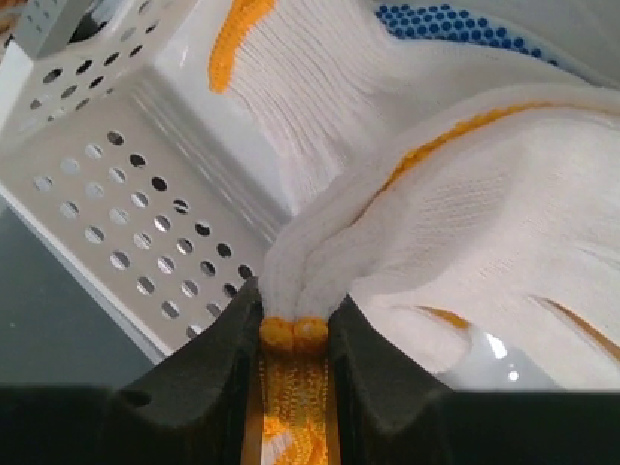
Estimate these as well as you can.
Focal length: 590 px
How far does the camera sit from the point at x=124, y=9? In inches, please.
About 8.2 inches
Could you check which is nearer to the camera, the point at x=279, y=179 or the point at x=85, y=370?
The point at x=279, y=179
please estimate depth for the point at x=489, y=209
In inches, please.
About 6.5 inches
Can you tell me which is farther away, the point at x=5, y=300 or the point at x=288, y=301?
The point at x=5, y=300
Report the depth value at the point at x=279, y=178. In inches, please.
About 11.0 inches
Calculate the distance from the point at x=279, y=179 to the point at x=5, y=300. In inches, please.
About 9.9 inches
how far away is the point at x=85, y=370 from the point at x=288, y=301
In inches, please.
About 13.4 inches
